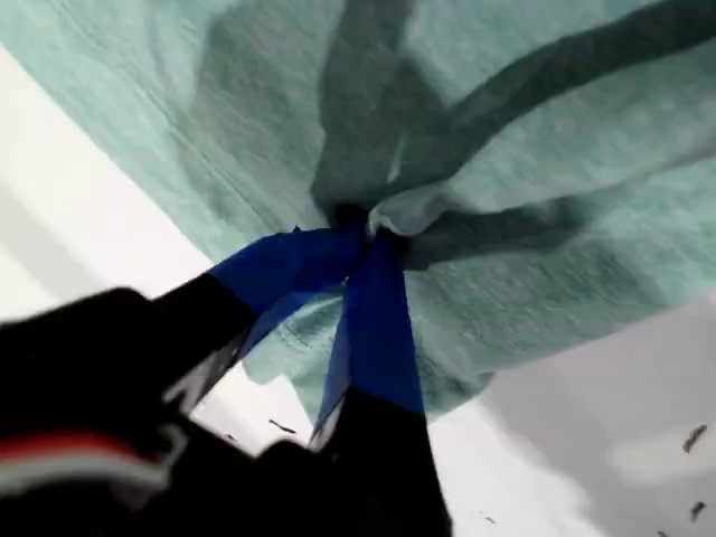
Estimate depth: the surface at column 575, row 424. Give it in m.
about 0.159 m
